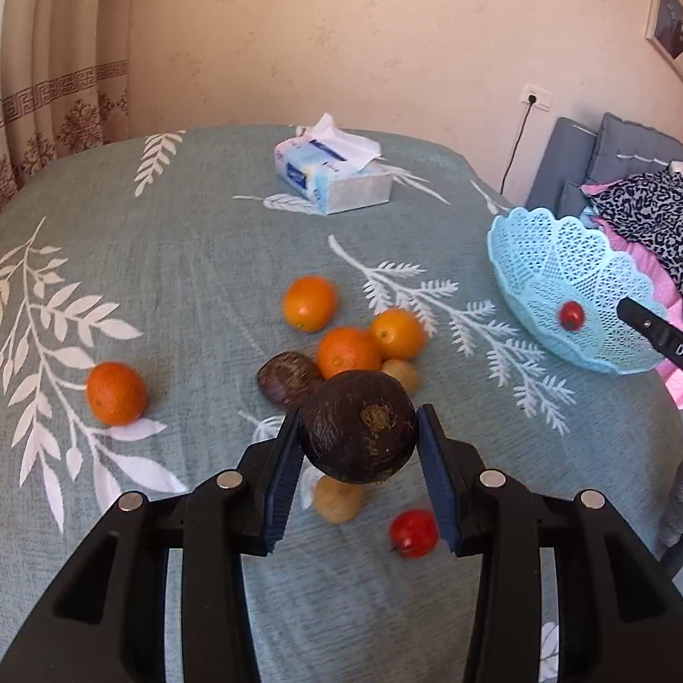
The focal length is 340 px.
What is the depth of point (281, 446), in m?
0.09
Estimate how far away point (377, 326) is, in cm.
22.2
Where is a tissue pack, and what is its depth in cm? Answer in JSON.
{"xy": [316, 171], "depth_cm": 33.4}
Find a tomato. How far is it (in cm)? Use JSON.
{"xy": [412, 533], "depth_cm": 14.5}
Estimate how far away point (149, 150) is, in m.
0.38
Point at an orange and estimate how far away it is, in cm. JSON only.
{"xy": [115, 390], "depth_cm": 15.3}
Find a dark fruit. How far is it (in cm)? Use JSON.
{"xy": [359, 420], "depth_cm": 10.3}
